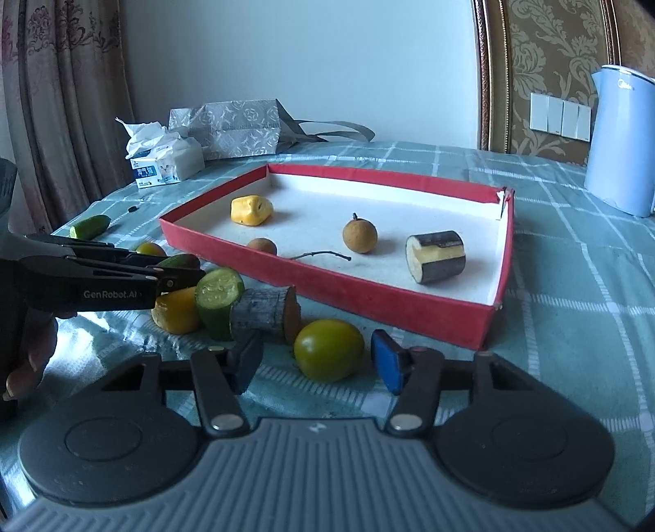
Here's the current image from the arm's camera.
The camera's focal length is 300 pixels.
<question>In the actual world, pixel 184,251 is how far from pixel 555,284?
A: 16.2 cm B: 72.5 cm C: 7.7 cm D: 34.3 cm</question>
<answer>D</answer>
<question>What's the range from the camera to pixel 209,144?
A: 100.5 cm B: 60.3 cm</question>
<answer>B</answer>
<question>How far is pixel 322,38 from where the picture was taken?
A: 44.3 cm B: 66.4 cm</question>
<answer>B</answer>
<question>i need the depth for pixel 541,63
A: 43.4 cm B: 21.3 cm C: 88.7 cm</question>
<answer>A</answer>
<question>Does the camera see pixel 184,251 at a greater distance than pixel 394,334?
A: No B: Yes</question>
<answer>B</answer>
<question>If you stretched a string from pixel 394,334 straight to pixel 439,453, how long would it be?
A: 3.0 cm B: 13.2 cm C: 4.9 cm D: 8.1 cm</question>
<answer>B</answer>
